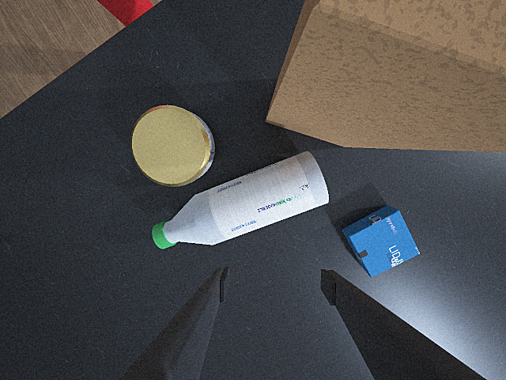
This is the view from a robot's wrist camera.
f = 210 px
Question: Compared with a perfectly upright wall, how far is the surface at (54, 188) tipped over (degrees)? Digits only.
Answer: 90

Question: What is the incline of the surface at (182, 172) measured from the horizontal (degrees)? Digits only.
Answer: 0

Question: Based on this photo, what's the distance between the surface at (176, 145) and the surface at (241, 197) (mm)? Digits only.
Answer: 88

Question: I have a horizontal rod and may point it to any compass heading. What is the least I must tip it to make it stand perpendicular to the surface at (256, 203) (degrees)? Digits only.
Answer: 83

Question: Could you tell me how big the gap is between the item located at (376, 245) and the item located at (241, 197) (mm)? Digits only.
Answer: 57

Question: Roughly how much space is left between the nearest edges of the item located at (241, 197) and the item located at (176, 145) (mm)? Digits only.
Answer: 14

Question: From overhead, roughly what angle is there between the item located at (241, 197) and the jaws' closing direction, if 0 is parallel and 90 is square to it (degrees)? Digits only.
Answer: 22

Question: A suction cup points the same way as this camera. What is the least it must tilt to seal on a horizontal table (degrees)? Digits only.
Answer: 12

